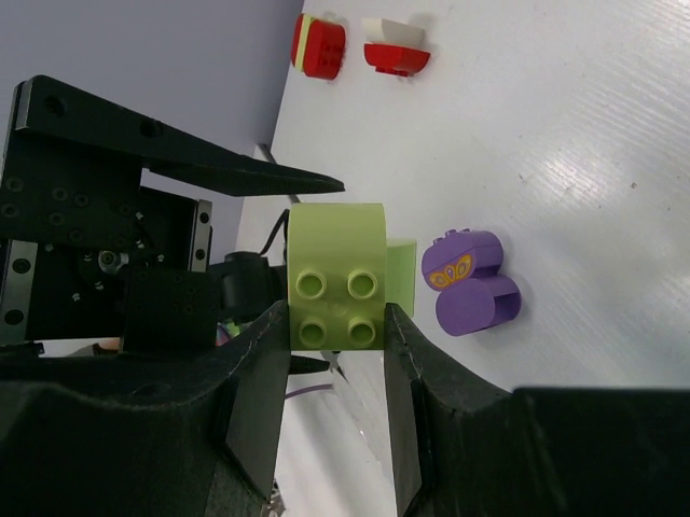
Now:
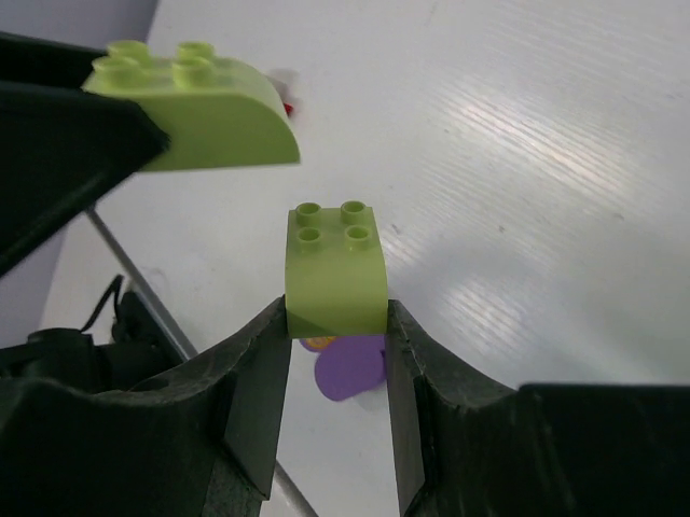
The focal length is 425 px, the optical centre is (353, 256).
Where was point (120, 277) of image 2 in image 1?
[287, 210]
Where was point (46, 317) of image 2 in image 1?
[239, 240]
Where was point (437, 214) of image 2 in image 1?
[565, 166]
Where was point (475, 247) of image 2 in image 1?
[603, 202]
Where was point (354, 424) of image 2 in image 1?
[471, 358]
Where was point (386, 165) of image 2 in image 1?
[517, 113]
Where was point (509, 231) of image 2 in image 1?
[642, 186]
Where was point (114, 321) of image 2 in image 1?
[285, 247]
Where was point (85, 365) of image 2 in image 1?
[262, 283]
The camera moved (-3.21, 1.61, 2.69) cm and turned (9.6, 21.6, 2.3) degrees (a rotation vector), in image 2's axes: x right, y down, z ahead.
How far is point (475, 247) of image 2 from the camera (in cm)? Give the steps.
Match in image 1: (603, 202)
Lens distortion: small
With the camera's turn undone = (603, 202) rotated by (-9.6, -21.6, -2.3) degrees = (417, 271)
Parallax in x = 417 - 475 = -58 px
Pixels from centre = 417 - 353 = 64 px
Depth = (focal length * move right - pixels from centre * move ahead) / parallax = (425 * (-3.21) - 64 * 2.69) / (-58) = (-1364.25 - 172.16) / (-58) = -1536.41 / (-58) = 26.5 cm
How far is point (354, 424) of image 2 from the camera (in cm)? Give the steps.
Match in image 1: (471, 358)
Lens distortion: small
With the camera's turn undone = (471, 358) rotated by (-9.6, -21.6, -2.3) degrees = (315, 431)
Parallax in x = 315 - 354 = -39 px
Pixels from centre = 315 - 353 = -38 px
Depth = (focal length * move right - pixels from centre * move ahead) / parallax = (425 * (-3.21) - (-38) * 2.69) / (-39) = (-1364.25 - (-102.22)) / (-39) = -1262.03 / (-39) = 32.4 cm
